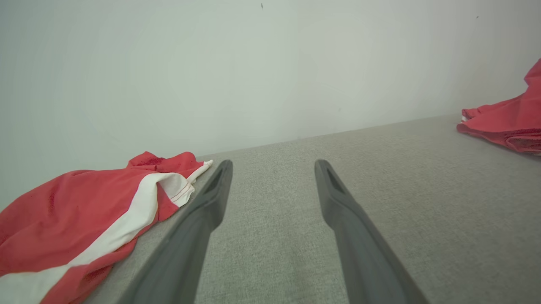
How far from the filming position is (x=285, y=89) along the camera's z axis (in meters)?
0.51

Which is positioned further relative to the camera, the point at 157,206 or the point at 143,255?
the point at 157,206

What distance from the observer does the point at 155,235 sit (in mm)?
211

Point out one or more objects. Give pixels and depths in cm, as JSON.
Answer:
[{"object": "pale wall", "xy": [253, 63], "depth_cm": 47.1}]

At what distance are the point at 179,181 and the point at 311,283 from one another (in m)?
0.18

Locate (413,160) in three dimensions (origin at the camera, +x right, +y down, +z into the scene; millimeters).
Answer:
(191, -2, 275)

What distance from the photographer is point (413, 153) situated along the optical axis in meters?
0.29

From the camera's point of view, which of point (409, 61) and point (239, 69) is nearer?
point (239, 69)

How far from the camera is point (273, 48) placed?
0.47 m

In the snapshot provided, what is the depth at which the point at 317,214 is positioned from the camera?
0.21 metres

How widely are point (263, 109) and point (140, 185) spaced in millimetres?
362

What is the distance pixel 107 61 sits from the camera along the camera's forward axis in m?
0.42

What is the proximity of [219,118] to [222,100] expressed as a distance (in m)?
0.05

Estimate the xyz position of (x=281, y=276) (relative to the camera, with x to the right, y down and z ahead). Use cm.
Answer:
(0.7, 9.0, 16.0)

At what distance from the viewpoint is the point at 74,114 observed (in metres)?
0.46

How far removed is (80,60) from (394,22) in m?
0.72

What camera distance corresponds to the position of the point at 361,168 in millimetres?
273

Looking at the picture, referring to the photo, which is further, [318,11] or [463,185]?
[318,11]
